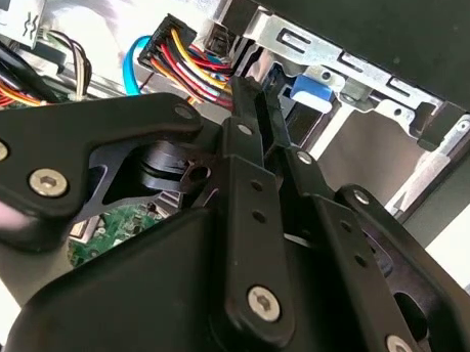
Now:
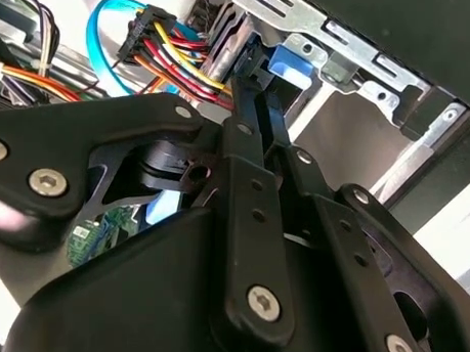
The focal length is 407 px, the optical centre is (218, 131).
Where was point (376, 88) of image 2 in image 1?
[392, 105]
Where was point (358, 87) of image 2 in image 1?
[376, 104]
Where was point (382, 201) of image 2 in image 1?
[404, 206]
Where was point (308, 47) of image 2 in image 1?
[327, 74]
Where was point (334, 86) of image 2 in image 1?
[352, 106]
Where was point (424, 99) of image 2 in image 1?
[437, 114]
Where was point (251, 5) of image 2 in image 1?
[273, 46]
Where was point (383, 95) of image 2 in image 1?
[399, 111]
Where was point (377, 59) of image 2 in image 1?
[391, 82]
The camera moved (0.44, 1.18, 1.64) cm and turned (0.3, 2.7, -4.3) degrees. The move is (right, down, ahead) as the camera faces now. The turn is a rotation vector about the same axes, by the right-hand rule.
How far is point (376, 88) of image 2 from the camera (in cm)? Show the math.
In image 1: (392, 105)
Lens distortion: small
Without the rotation = (392, 105) rotated by (-0.3, -2.7, 4.3) degrees = (371, 120)
Shift in y = 120 - 88 = 32 px
Pixels from centre = 120 - 131 = -11 px
Depth = (focal length * move down - pixels from centre * move ahead) / shift = (407 * 1.18 - (-11) * 1.64) / 32 = (480.26 - (-18.04)) / 32 = 498.3 / 32 = 15.6 cm
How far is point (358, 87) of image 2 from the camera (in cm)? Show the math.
In image 1: (376, 104)
Lens distortion: small
Without the rotation = (376, 104) rotated by (-0.3, -2.7, 4.3) degrees = (356, 118)
Shift in y = 118 - 87 = 31 px
Pixels from centre = 118 - 131 = -13 px
Depth = (focal length * move down - pixels from centre * move ahead) / shift = (407 * 1.18 - (-13) * 1.64) / 31 = (480.26 - (-21.32)) / 31 = 501.58 / 31 = 16.2 cm
